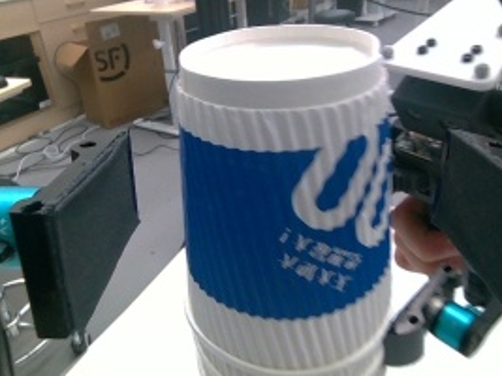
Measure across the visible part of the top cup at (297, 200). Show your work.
Actual span ≈ 5.9 cm
Edges: (183, 200), (388, 200)
Apparent span = 388 - 183 = 205 px
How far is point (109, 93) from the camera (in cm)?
251.1
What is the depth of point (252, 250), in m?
0.109
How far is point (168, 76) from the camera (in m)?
2.276
